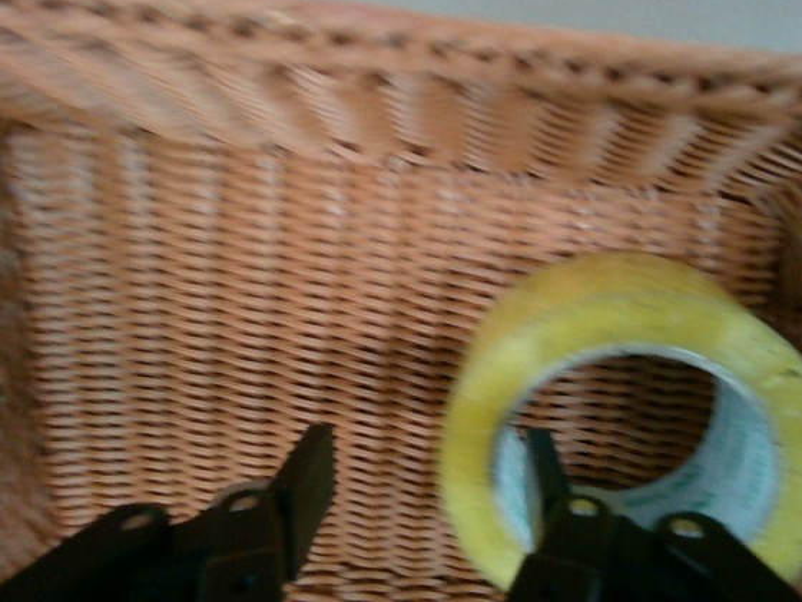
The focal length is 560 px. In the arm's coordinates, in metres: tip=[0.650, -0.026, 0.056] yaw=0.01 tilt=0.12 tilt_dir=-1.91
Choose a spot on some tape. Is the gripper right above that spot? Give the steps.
Tape: pixel (645, 416)
Going straight down, the gripper lands at: (441, 400)
Offset right in the image ~ 0.078 m
Offset up in the image ~ -0.007 m
Image right, in the arm's axes = (cos(yaw), sin(yaw)) = (cos(0.01), sin(0.01)) = (1.000, 0.010)
Image up, in the arm's axes = (-sin(yaw), cos(yaw)) = (-0.010, 1.000)
Move = offset right * image right + offset up * image up = 0.078 * (1.000, 0.010) + (-0.007) * (-0.010, 1.000) = (0.078, -0.006) m
Goal = tip + move = (0.650, -0.026) + (0.078, -0.006) = (0.728, -0.032) m
Distance to move = sqrt(0.078**2 + (-0.006)**2) = 0.078 m
Lined up (within 0.02 m)? 0.078 >= 0.02, so no
